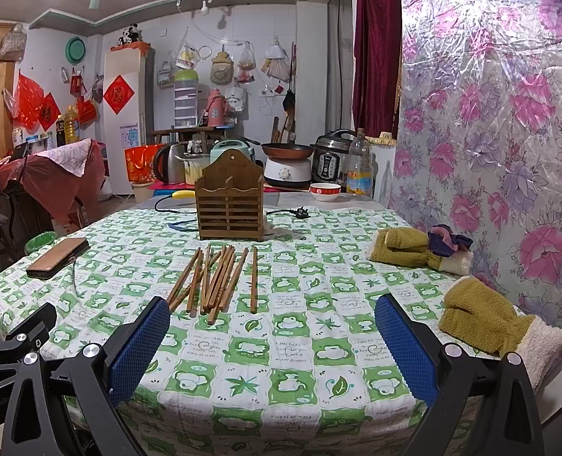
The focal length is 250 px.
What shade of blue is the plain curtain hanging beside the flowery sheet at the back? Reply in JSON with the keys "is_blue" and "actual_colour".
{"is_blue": false, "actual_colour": "dark red"}

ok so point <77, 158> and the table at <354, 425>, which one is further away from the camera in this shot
Point <77, 158>, it's more distant.

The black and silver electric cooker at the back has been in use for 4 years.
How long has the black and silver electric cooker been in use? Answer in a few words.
4 years

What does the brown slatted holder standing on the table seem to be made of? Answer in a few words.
Wood

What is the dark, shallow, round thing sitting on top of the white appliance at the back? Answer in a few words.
A frying pan

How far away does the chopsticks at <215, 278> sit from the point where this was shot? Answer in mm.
That's 371 mm.

